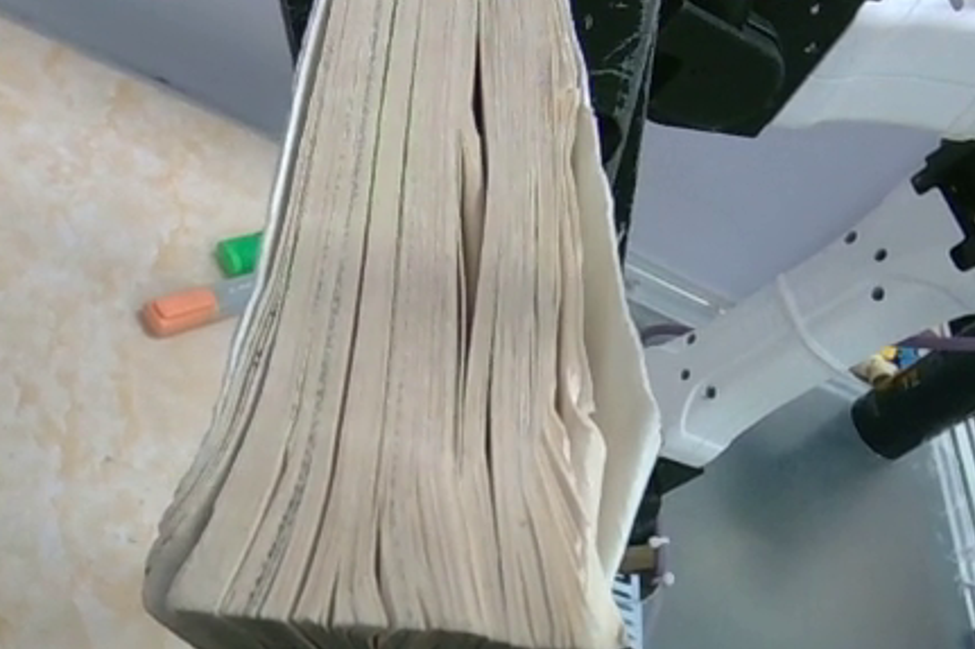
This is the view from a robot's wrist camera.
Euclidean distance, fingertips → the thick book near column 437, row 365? 68 mm
